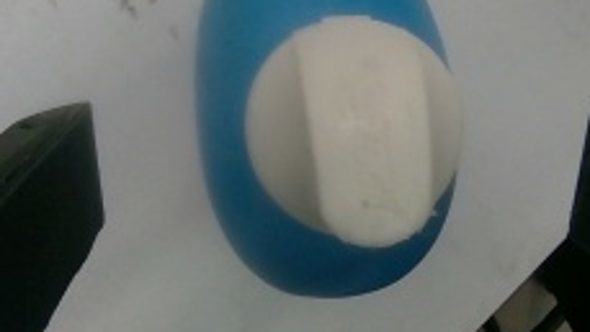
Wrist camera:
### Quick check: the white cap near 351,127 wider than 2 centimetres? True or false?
true

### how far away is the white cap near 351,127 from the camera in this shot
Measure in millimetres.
73 millimetres

